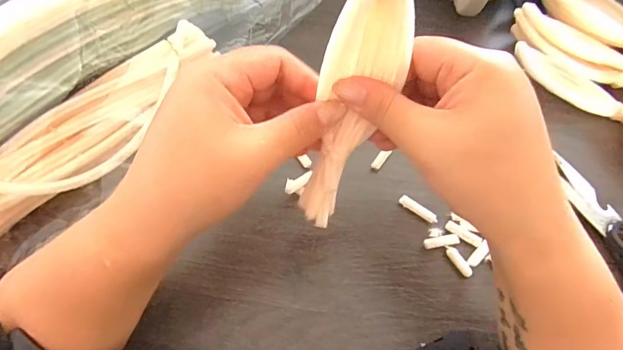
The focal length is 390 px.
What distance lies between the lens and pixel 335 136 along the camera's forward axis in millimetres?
229

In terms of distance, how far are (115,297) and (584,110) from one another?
1.285ft

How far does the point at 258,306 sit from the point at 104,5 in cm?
24.2

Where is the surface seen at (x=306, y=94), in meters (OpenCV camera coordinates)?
(-0.003, -0.046, 0.219)

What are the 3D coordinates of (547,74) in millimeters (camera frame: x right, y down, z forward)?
(218, -93, 346)

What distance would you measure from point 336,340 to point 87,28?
278mm

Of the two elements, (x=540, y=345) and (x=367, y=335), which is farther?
(x=367, y=335)

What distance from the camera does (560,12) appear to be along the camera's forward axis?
378 millimetres

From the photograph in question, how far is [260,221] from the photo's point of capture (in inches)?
11.80

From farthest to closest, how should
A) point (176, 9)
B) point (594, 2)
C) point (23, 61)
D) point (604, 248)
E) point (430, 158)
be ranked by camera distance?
point (594, 2) → point (176, 9) → point (604, 248) → point (23, 61) → point (430, 158)

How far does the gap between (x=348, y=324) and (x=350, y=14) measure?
198 mm

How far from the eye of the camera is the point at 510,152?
16.7 cm

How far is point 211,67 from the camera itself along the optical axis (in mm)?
191

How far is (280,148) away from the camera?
198 millimetres

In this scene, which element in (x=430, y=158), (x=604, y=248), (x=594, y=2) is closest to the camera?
(x=430, y=158)

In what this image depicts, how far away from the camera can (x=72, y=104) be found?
29.6cm

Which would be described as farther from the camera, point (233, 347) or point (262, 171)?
point (233, 347)

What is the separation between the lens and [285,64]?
209 millimetres

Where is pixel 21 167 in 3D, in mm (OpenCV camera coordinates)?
(-203, -6, 285)

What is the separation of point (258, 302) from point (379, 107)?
0.530ft

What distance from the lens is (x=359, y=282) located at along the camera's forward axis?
11.01 inches

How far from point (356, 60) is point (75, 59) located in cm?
21.1
